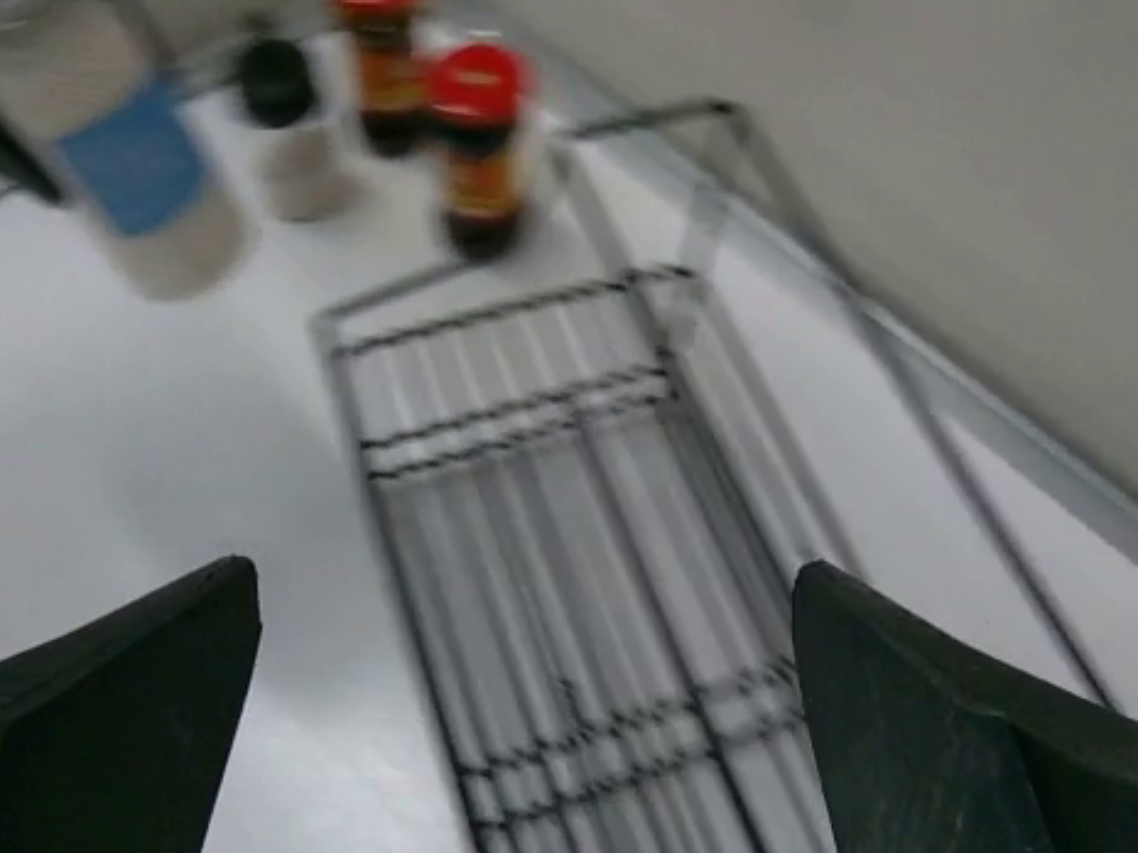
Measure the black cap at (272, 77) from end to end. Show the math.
Actual span ≈ 5.9 cm
Edges: (251, 40), (298, 123)
Span in pixels = sqrt((298 - 251)^2 + (123 - 40)^2) = 95 px
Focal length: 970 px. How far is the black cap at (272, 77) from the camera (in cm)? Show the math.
Depth = focal length * actual span / span in pixels = 970 * 5.9 / 95 = 60.2 cm
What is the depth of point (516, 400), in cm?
63.0
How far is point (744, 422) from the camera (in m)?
0.626
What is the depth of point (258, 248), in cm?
68.8
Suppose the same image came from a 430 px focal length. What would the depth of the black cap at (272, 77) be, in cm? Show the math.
Depth = focal length * actual span / span in pixels = 430 * 5.9 / 95 = 26.7 cm
